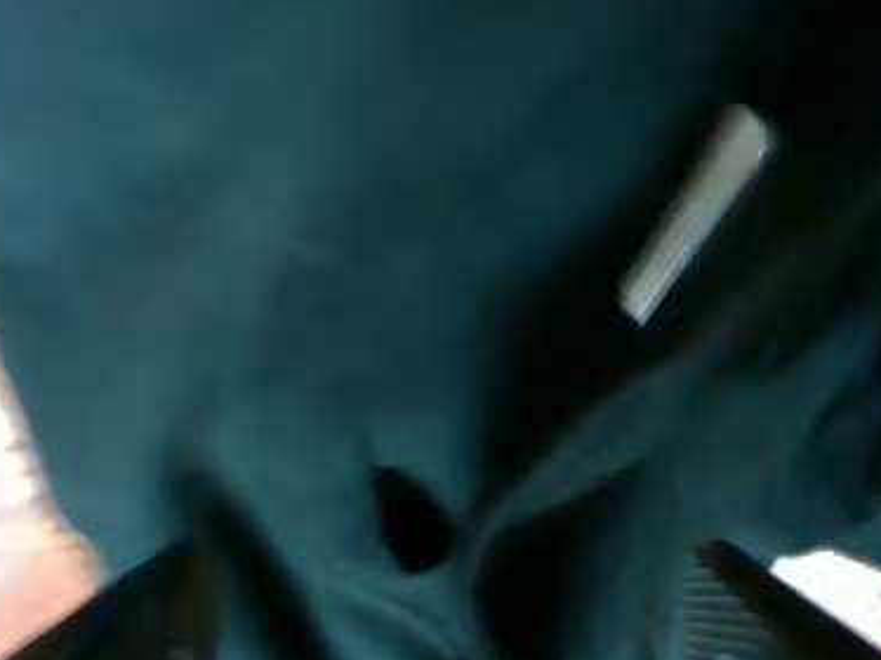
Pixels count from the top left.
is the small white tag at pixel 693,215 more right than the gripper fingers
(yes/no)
yes

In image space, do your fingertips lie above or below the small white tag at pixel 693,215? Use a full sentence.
In the photo, the fingertips are below the small white tag at pixel 693,215.

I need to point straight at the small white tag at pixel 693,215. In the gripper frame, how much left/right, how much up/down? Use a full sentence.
It's 4.5 centimeters right and 2.6 centimeters up in the gripper's frame.

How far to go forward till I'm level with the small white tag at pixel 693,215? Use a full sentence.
The approach depth from the fingertips to the small white tag at pixel 693,215 is about 6.4 centimeters.

